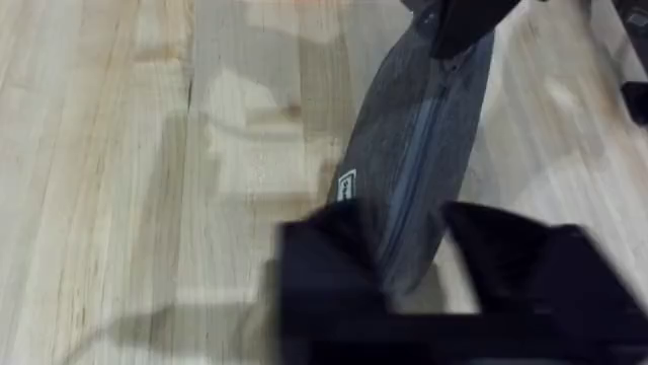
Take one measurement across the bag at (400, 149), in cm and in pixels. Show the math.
Real span ≈ 6.8 cm
Opposite edges: (354, 132), (464, 173)
Span in pixels = sqrt((464 - 354)^2 + (173 - 132)^2) = 117 px
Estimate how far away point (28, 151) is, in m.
0.265
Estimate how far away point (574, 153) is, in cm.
33.0
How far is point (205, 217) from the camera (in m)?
0.264
